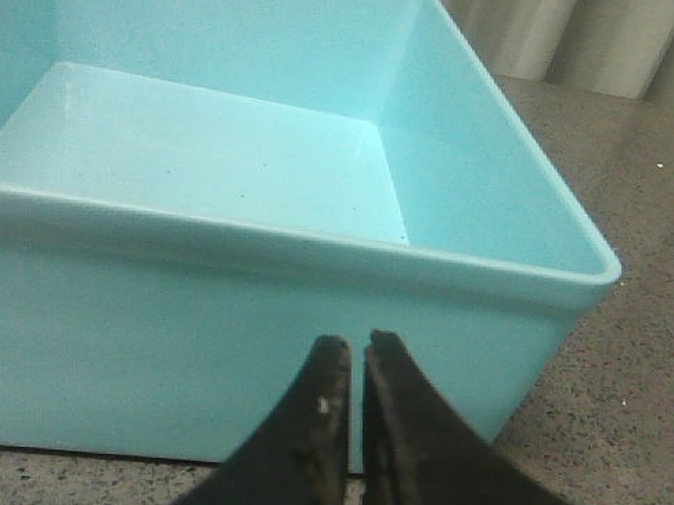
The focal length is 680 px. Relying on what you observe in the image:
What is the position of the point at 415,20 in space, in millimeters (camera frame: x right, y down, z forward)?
(51, -149, 432)

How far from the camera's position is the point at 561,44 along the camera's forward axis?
0.671 meters

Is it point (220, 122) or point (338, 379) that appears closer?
point (338, 379)

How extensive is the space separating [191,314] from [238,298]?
0.014 m

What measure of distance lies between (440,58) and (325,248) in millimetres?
233

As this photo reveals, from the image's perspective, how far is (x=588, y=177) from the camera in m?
0.517

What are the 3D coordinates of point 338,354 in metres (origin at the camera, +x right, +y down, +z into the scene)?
(0.000, 0.015, 0.102)

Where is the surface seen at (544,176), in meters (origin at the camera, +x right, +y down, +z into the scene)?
(0.074, -0.027, 0.240)

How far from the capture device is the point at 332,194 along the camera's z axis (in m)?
0.391

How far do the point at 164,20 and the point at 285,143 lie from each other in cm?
10.9

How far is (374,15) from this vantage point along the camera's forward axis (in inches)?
16.95

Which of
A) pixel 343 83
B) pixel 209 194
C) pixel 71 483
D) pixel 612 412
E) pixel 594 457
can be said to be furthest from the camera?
pixel 343 83

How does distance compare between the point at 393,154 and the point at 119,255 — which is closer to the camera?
the point at 119,255

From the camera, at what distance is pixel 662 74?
0.697 m

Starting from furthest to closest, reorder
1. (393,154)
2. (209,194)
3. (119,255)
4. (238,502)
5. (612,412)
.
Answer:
(393,154) > (209,194) > (612,412) > (119,255) > (238,502)

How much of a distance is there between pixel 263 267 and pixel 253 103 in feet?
1.004

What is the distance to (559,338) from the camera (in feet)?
0.669

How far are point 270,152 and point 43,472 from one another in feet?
0.777

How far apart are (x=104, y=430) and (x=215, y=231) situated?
0.284ft

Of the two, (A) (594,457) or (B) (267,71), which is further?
(B) (267,71)

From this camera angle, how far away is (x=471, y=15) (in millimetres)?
647

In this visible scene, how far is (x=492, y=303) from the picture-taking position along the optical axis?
0.630 ft

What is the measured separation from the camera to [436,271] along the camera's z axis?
183 millimetres
